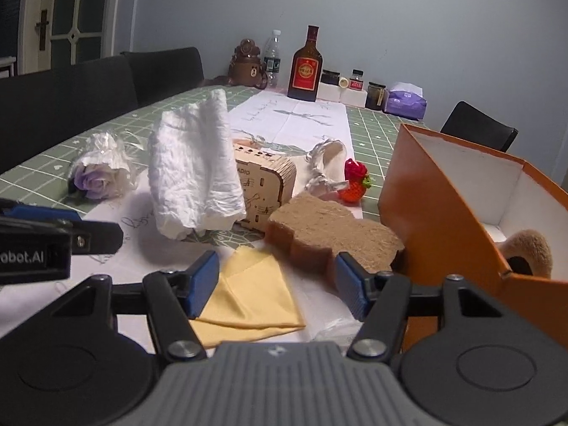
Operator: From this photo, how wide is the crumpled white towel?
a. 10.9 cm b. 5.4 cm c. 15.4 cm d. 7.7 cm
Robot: d.
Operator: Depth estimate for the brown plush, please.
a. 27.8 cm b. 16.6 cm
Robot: b.
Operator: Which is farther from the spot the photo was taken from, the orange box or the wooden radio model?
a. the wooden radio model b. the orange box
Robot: a.
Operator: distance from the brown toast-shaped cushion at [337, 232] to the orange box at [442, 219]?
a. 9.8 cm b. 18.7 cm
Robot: a.
